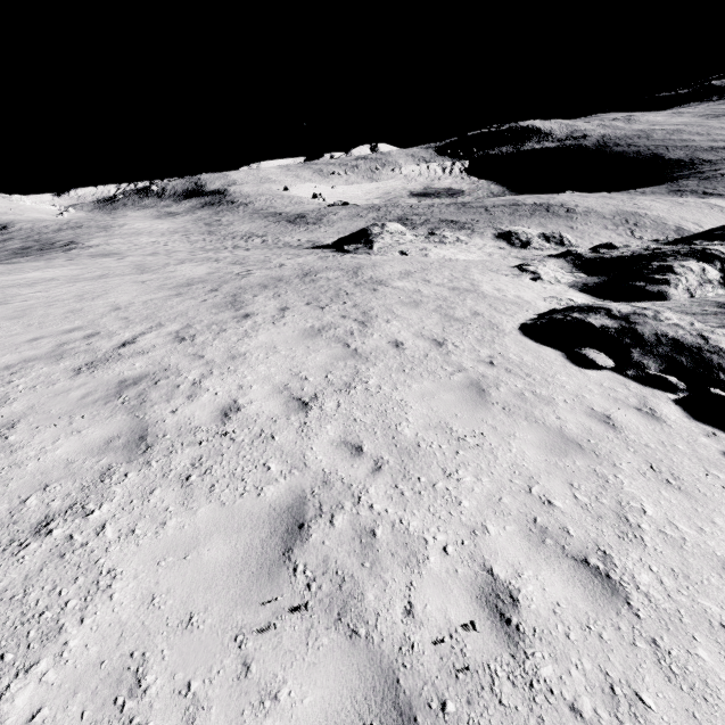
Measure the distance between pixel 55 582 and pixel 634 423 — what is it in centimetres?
757

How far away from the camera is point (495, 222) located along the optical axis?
44551 millimetres

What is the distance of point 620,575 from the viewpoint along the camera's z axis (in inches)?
134

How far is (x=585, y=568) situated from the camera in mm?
3412

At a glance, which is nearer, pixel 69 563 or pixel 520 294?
pixel 69 563

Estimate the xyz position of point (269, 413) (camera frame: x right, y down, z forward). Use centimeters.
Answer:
(-139, 76, 541)

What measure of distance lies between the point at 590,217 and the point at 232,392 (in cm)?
4947

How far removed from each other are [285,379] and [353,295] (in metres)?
6.92

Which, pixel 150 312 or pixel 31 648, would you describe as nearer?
pixel 31 648

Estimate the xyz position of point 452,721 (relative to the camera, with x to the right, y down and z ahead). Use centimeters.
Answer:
(57, 228, 233)

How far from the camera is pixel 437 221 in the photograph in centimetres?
5032

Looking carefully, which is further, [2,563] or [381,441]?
[381,441]

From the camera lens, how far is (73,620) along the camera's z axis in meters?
2.72

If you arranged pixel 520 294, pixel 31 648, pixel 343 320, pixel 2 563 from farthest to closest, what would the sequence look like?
pixel 520 294, pixel 343 320, pixel 2 563, pixel 31 648

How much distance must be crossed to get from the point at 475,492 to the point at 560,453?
5.42 feet

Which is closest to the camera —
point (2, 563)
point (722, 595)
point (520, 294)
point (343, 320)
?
point (2, 563)

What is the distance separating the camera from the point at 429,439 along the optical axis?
505 centimetres

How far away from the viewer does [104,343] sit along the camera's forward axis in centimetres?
784

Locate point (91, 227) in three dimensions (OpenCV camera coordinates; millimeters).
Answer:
(-56214, -28158, 75398)

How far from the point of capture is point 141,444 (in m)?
4.60

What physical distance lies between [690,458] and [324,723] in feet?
19.2

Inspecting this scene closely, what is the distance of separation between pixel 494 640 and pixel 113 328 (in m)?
9.75

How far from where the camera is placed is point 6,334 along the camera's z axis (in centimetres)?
830
